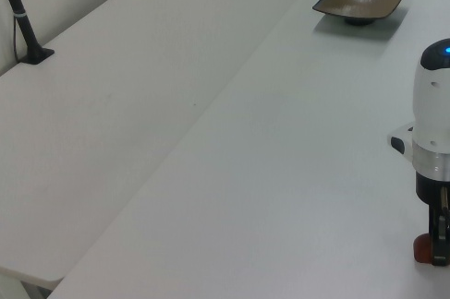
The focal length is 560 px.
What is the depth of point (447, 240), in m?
0.779
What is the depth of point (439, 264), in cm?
85.2
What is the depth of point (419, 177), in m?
0.785
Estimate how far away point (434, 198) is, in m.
0.780
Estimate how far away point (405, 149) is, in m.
0.793
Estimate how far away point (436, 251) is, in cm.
80.3
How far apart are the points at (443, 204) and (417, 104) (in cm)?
15.8
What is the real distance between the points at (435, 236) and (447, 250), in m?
0.033
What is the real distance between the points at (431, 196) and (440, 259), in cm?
12.5
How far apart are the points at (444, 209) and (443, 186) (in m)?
0.033
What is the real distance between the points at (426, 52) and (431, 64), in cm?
2.6
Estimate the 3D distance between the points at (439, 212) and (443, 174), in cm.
7.4
